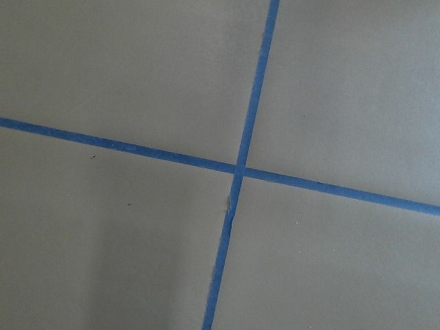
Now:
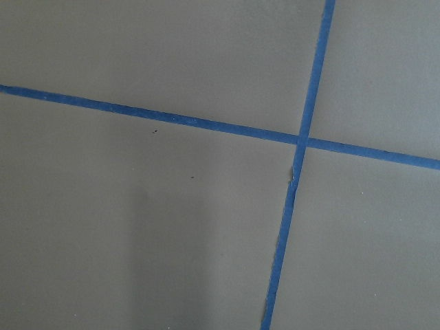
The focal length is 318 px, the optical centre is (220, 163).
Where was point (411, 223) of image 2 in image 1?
[344, 254]
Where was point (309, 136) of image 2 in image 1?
[246, 166]
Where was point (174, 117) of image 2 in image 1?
[113, 144]
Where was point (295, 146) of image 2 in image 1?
[232, 175]
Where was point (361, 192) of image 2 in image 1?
[296, 222]
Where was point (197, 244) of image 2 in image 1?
[132, 274]
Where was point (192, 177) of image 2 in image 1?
[129, 203]
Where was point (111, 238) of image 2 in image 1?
[41, 266]
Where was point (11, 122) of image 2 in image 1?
out of view
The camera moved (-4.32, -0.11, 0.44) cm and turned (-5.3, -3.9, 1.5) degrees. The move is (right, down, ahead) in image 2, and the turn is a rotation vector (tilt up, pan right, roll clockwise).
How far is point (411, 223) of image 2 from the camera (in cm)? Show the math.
Same point in image 1: (344, 254)
Lens distortion: small
Corrected for the turn = (344, 254) rotated by (5.3, 3.9, -1.5) degrees = (369, 222)
Parallax in x = 369 - 411 = -42 px
Pixels from centre = 369 - 220 = 149 px
Depth = (focal length · move right - pixels from centre · move ahead) / parallax = (318 · (-4.32) - 149 · 0.44) / (-42) = (-1373.76 - 65.56) / (-42) = -1439.32 / (-42) = 34.3 cm
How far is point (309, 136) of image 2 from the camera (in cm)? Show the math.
Same point in image 1: (246, 166)
Lens distortion: small
Corrected for the turn = (246, 166) rotated by (5.3, 3.9, -1.5) degrees = (268, 135)
Parallax in x = 268 - 309 = -41 px
Pixels from centre = 268 - 220 = 48 px
Depth = (focal length · move right - pixels from centre · move ahead) / parallax = (318 · (-4.32) - 48 · 0.44) / (-41) = (-1373.76 - 21.12) / (-41) = -1394.88 / (-41) = 34.0 cm
